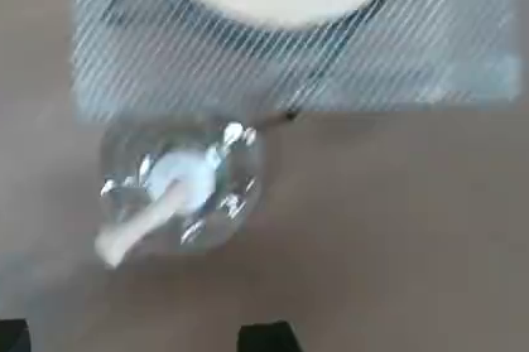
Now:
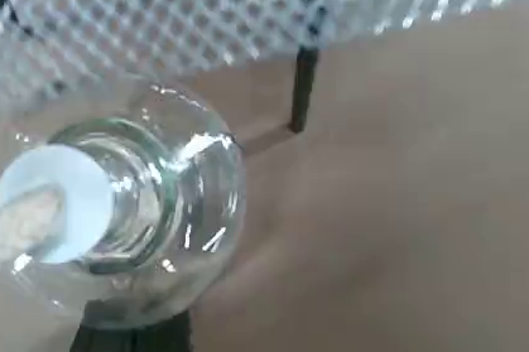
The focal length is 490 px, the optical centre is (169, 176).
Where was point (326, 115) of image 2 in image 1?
[310, 114]
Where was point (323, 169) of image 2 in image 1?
[302, 150]
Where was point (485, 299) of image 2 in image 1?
[388, 247]
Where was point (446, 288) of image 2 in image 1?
[366, 237]
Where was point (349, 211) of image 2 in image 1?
[314, 180]
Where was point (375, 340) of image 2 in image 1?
[317, 264]
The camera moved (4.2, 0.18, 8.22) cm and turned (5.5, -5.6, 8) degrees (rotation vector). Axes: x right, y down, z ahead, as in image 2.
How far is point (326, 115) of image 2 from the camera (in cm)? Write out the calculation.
Match in image 1: (310, 114)
Lens distortion: small
Corrected for the turn = (310, 114) rotated by (-5.5, 5.6, -8) degrees = (355, 137)
Disparity in x = 355 − 326 = 29 px
Pixels from centre = 355 − 169 = 186 px
Depth = (focal length × move right − pixels from centre × move ahead) / disparity = (490 × 4.2 − 186 × 8.22) / 29 = (2058 − 1528.92) / 29 = 529.08 / 29 = 18.2 cm
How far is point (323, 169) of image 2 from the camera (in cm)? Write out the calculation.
Match in image 1: (302, 150)
Lens distortion: small
Corrected for the turn = (302, 150) rotated by (-5.5, 5.6, -8) degrees = (353, 175)
Disparity in x = 353 − 323 = 30 px
Pixels from centre = 353 − 169 = 184 px
Depth = (focal length × move right − pixels from centre × move ahead) / disparity = (490 × 4.2 − 184 × 8.22) / 30 = (2058 − 1512.48) / 30 = 545.52 / 30 = 18.2 cm
